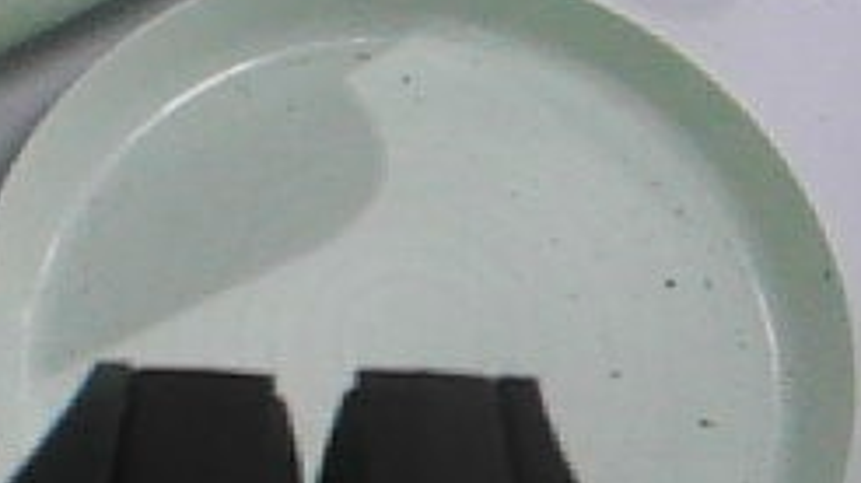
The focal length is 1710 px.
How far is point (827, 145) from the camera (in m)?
0.406
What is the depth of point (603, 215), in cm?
38.8
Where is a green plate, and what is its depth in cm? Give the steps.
Location: (341, 166)
Endpoints: (20, 159), (853, 391)
Apparent span = √((853 − 20)² + (391 − 159)²) = 865 px
Real span ≈ 18.2 cm
Depth = focal length × real span / apparent span = 1710 × 18.2 / 865 = 36.0 cm
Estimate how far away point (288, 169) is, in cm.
38.9
